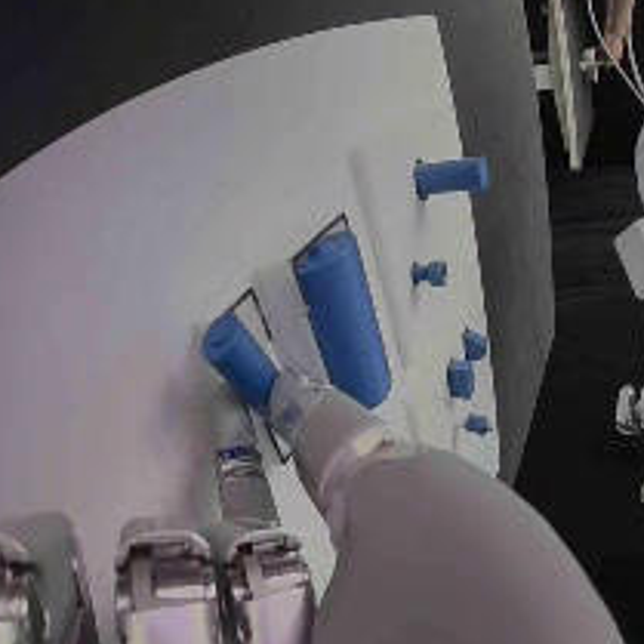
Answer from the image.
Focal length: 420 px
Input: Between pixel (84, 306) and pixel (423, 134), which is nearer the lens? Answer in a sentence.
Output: Pixel (84, 306) sits closer.
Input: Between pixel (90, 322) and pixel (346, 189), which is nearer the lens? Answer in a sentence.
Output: Pixel (90, 322) sits closer.
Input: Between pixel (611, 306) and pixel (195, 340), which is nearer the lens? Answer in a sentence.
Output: Pixel (195, 340) sits closer.
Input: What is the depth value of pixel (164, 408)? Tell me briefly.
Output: Close to 13.5 centimeters.
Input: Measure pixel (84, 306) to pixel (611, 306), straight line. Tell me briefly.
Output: Best guess: 165.4 centimeters.
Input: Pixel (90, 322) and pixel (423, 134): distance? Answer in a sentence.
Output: The distance is about 23.5 centimeters.
